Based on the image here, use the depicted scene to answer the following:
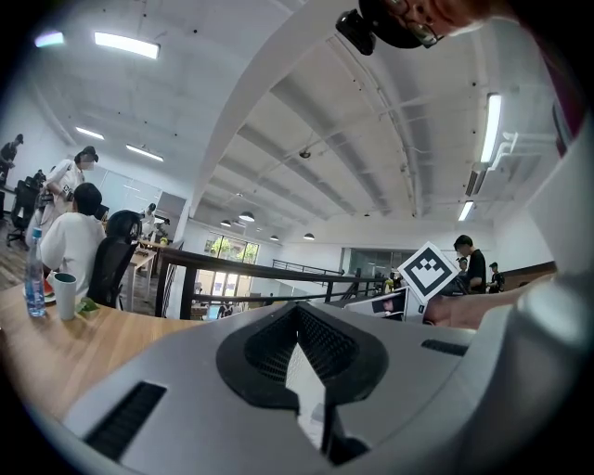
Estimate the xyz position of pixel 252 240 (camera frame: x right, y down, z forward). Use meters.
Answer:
(-2.128, 0.279, 6.805)

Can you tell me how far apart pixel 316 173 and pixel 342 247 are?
3.302m

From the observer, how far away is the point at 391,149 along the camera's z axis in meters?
2.206

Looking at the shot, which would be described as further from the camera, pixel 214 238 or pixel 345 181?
pixel 214 238

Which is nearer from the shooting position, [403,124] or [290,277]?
[290,277]

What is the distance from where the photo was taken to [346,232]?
232.09 inches

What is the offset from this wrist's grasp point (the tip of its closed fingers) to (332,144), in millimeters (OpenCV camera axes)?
(749, -1926, 2447)

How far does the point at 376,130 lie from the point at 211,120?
3426 millimetres

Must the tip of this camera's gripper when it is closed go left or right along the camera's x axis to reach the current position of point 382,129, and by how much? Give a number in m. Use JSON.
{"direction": "right", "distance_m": 1.494}

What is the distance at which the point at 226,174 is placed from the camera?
4422 millimetres

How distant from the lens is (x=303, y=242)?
7.081m

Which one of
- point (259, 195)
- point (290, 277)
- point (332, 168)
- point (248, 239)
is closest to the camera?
point (290, 277)

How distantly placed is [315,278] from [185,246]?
262.52 inches

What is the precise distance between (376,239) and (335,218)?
82.69 inches

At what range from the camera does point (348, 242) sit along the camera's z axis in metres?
5.722

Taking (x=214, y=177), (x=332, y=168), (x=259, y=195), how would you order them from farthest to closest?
1. (x=259, y=195)
2. (x=214, y=177)
3. (x=332, y=168)

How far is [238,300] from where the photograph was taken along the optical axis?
0.865 meters

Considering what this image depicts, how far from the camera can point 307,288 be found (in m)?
7.005

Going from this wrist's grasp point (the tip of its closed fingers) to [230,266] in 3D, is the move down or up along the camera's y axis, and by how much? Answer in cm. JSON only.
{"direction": "down", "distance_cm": 14.7}

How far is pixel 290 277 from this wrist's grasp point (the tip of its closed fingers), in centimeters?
109.4

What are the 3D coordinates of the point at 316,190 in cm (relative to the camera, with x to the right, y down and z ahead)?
(74.0, -156.8, 479.4)

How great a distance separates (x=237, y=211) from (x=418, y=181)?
7.194 m

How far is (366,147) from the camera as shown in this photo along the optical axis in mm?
2505

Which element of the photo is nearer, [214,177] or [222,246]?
[214,177]

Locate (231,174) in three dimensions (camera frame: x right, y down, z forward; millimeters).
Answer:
(-2214, -2081, 4398)

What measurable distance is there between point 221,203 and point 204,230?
4.875 ft

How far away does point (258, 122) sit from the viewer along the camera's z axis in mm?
2457
